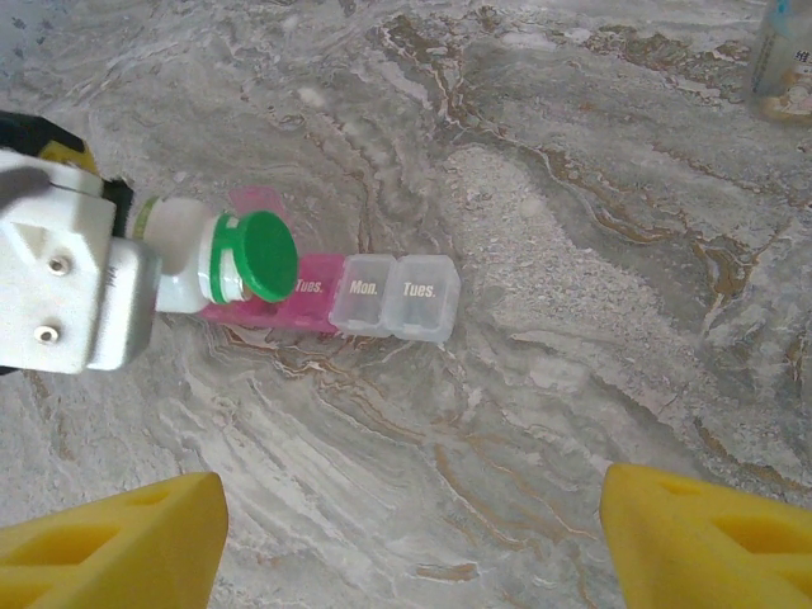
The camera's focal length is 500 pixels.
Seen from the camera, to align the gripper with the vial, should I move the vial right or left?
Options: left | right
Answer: left
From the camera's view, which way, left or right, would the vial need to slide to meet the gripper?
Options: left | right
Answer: left
